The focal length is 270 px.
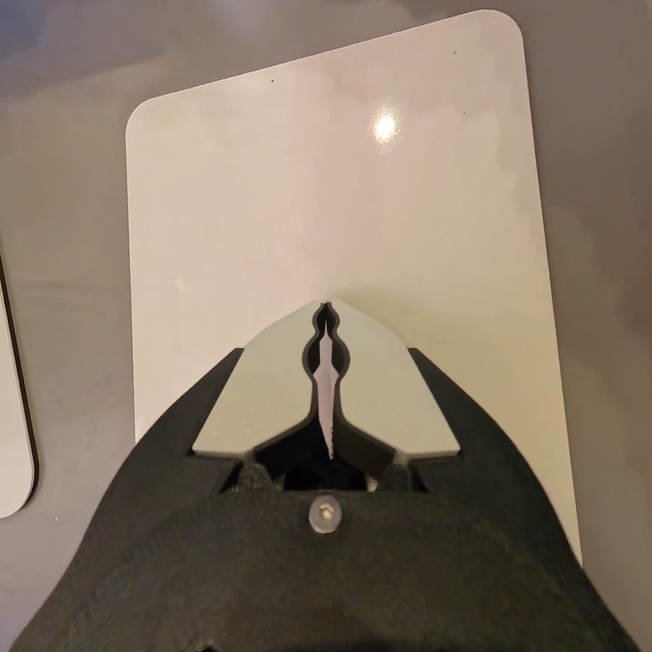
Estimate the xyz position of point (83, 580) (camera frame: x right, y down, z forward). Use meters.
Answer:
(-0.039, 0.041, 0.044)

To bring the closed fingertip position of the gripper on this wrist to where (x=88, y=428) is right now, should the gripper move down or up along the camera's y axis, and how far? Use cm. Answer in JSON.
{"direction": "down", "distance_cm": 7.6}

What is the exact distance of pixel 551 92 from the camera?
5.11 inches

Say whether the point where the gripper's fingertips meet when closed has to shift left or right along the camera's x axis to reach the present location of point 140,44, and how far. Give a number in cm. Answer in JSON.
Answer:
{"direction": "left", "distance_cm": 12.1}

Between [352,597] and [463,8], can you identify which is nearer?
[352,597]

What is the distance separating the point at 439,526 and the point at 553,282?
5.10 inches

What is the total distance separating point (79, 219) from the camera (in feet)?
0.597

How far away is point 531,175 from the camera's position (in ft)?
0.427

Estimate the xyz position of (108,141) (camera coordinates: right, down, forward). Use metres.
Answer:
(-0.143, -0.121, 0.179)

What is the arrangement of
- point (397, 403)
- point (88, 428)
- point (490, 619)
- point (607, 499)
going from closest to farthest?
point (490, 619), point (397, 403), point (607, 499), point (88, 428)

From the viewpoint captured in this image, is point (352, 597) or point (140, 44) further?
point (140, 44)

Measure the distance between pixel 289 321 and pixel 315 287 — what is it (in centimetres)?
4.6

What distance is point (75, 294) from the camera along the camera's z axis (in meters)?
0.181

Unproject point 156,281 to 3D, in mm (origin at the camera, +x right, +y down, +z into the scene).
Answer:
(-104, -28, 169)

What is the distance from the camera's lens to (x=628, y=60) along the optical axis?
0.407 feet

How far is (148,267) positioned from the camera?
17.0cm

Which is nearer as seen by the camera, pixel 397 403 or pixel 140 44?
pixel 397 403

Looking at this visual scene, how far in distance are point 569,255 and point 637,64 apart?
90 millimetres

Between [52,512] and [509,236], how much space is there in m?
0.315

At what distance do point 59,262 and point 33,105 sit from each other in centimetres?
11.6

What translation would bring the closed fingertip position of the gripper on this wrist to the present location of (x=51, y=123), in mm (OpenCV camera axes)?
(-191, -130, 46)

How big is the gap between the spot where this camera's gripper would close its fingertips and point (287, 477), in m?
0.093

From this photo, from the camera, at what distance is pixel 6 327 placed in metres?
0.186

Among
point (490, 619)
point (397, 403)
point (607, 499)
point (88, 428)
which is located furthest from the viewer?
point (88, 428)

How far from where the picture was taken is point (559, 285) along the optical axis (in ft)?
0.415

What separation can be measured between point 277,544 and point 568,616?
0.141ft

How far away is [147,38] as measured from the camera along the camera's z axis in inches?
6.93
